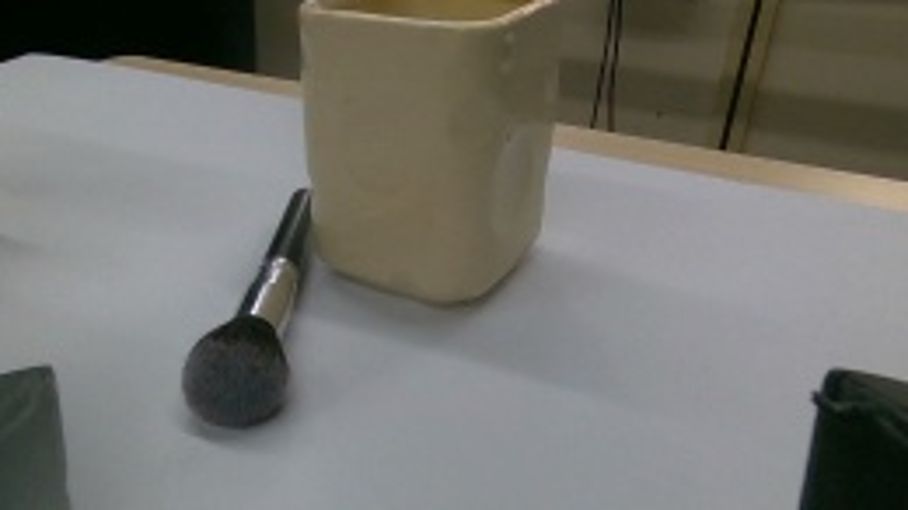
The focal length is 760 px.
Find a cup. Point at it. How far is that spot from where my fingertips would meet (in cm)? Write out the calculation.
Where the fingertips would meet: at (421, 385), depth ≈ 11.2 cm
Cup: at (427, 134), depth ≈ 26.0 cm
Forward = object depth - fingertip depth = 26.0 - 11.2 = 14.8 cm
Right of the fingertips ≈ 1.4 cm
Down from the fingertips ≈ -7.7 cm
Total distance = √(forward² + right² + down²) = √(14.8² + 1.4² + (-7.7)²) = 16.7 cm
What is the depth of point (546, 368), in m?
0.27
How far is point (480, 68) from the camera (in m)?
0.24
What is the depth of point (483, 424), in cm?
24.7
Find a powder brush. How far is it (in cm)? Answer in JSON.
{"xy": [253, 333], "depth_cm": 24.8}
